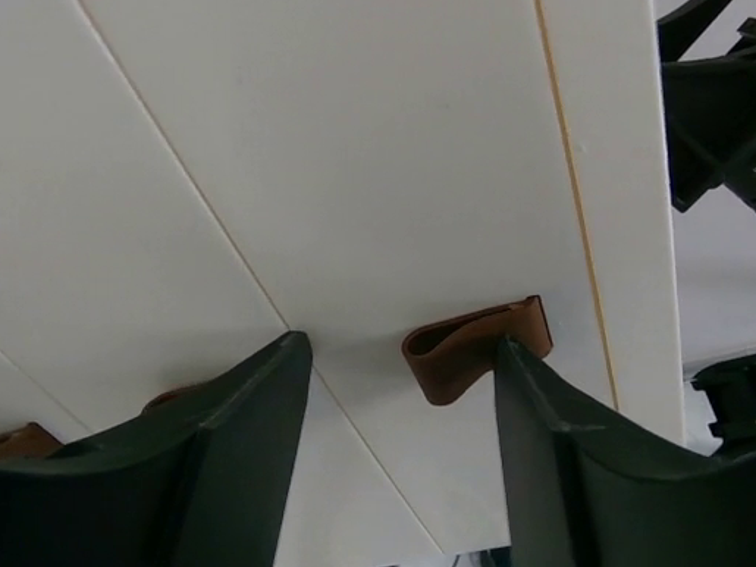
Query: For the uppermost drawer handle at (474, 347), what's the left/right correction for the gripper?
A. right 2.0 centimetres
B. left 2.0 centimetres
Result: A
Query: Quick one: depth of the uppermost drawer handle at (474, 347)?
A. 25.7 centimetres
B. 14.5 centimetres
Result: B
